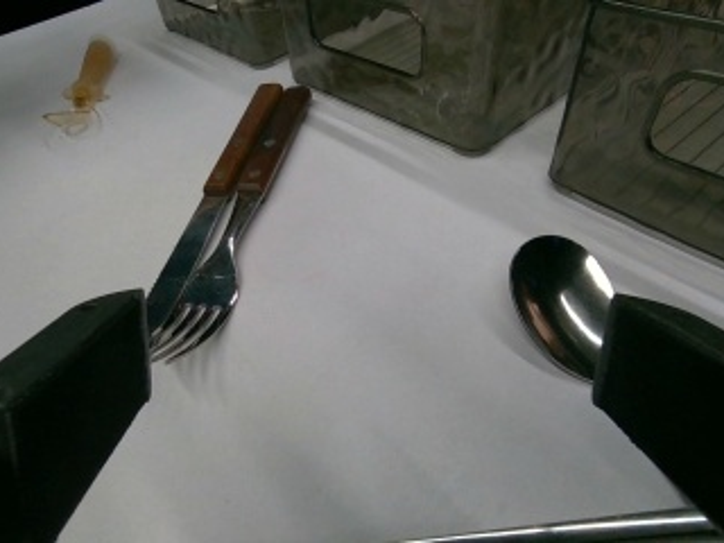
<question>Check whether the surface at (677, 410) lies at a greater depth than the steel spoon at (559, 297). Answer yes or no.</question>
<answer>no</answer>
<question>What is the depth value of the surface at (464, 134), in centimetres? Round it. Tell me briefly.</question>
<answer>24cm from the camera.</answer>
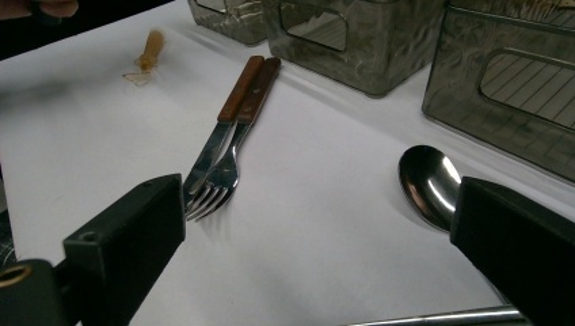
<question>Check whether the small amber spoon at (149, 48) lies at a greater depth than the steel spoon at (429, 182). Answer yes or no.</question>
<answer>yes</answer>
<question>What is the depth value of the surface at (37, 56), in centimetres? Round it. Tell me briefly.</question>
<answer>43cm from the camera.</answer>
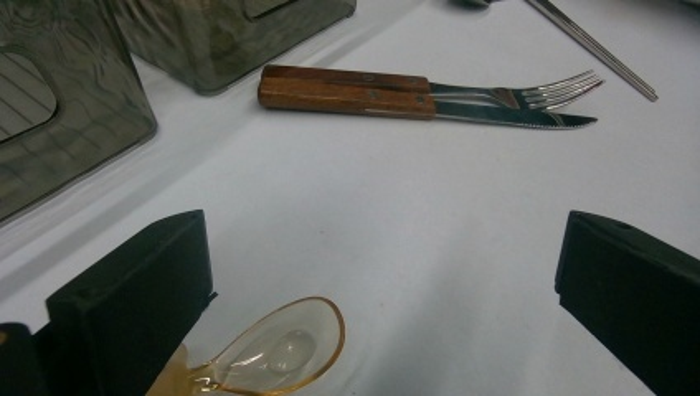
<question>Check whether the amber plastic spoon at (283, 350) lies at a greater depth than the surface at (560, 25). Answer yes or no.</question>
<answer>no</answer>
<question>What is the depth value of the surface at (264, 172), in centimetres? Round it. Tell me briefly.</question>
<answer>17cm from the camera.</answer>
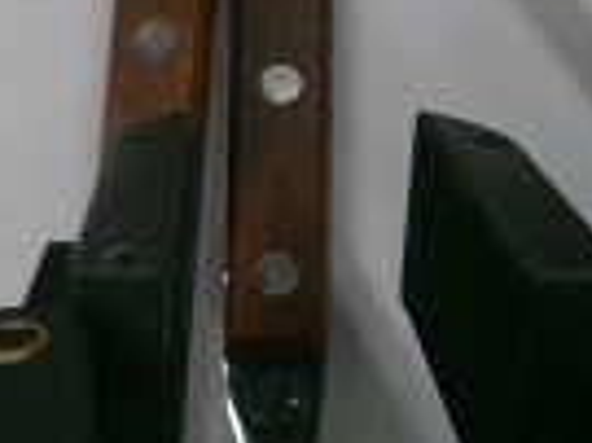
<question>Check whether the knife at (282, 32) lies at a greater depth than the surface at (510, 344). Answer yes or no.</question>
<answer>yes</answer>
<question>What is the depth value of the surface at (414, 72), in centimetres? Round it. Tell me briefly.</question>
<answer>14cm from the camera.</answer>
